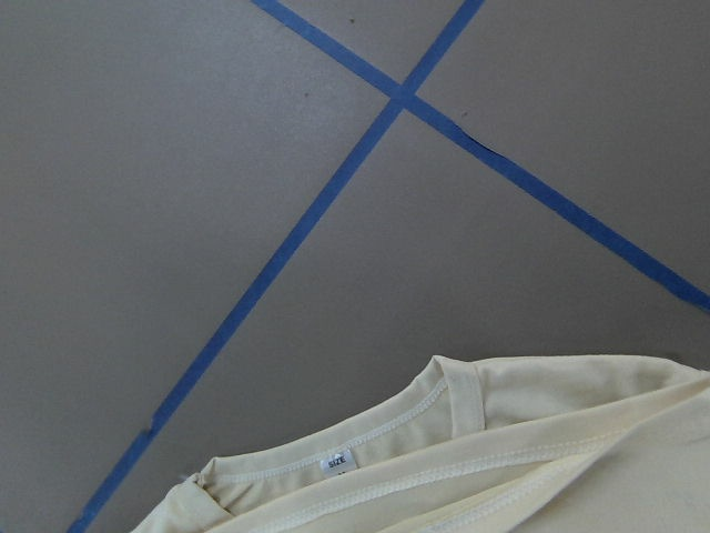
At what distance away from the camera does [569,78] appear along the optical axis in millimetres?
293

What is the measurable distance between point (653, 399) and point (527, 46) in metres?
0.207

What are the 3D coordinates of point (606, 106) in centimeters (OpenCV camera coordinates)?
(14.0, -8.9, 28.7)

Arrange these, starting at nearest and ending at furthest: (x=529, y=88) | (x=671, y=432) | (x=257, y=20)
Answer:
(x=671, y=432)
(x=529, y=88)
(x=257, y=20)

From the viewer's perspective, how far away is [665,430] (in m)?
0.265

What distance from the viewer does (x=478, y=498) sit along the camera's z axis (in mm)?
284

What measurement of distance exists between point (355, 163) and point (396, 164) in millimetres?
26

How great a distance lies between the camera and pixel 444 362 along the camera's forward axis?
29.1 centimetres

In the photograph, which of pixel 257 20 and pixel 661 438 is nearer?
pixel 661 438

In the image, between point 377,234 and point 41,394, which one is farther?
point 41,394

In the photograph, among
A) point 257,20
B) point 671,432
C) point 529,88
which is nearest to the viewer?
point 671,432

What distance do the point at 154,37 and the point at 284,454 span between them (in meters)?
0.293

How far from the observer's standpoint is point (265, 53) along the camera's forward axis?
1.104ft

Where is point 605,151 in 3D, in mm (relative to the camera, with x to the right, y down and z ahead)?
(139, -63, 286)

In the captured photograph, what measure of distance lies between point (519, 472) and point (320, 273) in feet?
0.522

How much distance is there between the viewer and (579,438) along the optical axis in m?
0.276

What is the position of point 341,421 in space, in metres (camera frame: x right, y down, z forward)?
(-0.009, 0.093, 0.303)

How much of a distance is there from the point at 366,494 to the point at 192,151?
242 mm

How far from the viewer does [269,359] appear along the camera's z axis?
1.036ft

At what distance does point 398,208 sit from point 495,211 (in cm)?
5.6

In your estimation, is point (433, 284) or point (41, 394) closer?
point (433, 284)

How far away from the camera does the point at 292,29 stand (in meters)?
0.334

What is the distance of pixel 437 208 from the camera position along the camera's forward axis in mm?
303
